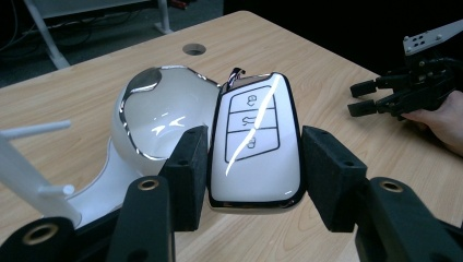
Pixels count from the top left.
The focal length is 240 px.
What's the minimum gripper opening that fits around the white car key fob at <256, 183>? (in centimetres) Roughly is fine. It measures about 4 cm.
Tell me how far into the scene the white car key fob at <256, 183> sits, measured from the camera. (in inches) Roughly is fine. Roughly 4 in from the viewpoint.
